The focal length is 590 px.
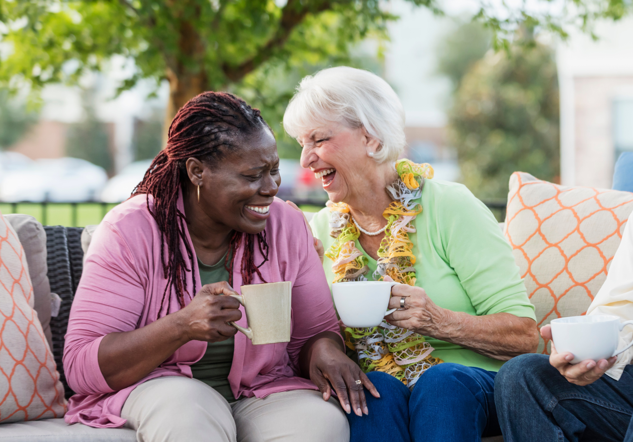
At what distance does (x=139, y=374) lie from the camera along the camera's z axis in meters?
1.80

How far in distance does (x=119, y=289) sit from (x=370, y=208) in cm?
108

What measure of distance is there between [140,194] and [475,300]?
51.5 inches

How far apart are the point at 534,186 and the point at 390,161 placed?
68 centimetres

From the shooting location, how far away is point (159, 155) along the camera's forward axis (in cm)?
216

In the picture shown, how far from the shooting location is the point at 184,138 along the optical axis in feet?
6.59

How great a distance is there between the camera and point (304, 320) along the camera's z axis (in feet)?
7.07

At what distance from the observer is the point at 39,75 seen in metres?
5.98

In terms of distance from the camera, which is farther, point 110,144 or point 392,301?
point 110,144

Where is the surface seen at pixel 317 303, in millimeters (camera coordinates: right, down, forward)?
(3, 301, 2143)

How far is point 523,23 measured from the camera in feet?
19.0

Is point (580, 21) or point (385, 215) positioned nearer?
point (385, 215)

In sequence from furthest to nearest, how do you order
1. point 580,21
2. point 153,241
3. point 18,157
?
point 18,157 → point 580,21 → point 153,241

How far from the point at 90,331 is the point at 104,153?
31.4 meters

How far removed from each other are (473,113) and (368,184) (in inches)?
535

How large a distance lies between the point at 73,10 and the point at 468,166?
11.0 metres

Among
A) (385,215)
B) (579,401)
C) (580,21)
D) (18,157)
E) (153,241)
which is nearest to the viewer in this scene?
(579,401)

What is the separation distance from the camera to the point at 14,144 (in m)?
31.2

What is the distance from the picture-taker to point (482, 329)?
2.07 metres

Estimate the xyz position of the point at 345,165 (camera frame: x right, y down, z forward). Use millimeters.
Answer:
(118, -224, 2365)

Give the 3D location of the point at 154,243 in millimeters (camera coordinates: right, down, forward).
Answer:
(-549, 76, 1981)

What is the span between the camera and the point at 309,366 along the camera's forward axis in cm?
205

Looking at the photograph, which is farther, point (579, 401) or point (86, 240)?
point (86, 240)
